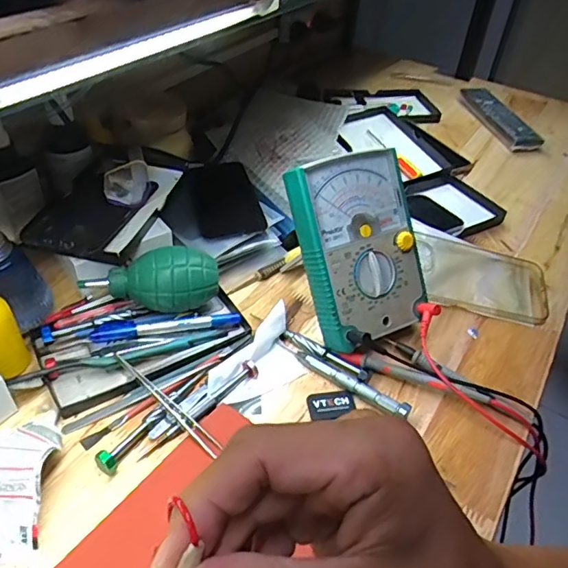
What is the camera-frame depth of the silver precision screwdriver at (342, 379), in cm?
45.1
